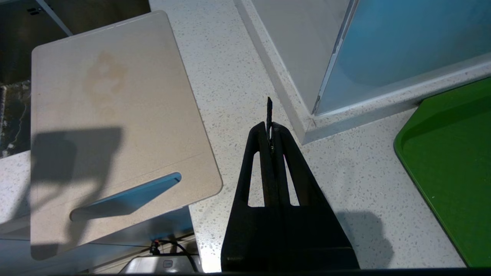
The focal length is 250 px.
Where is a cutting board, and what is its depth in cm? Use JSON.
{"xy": [111, 126], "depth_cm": 36.8}
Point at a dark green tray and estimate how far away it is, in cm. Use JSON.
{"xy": [448, 161], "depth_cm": 32.6}
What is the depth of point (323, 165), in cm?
33.6
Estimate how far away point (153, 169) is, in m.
0.338
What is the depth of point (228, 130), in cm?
36.2
